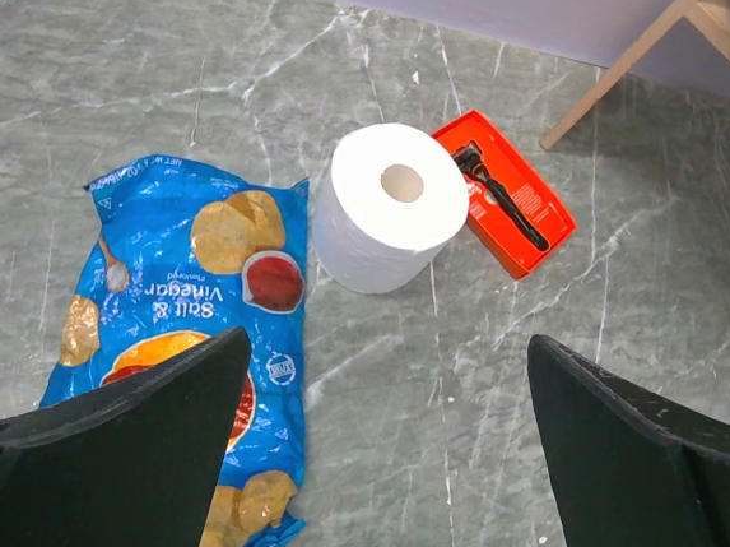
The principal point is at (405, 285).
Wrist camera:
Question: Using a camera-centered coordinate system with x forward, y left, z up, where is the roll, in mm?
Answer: (372, 11, 64)

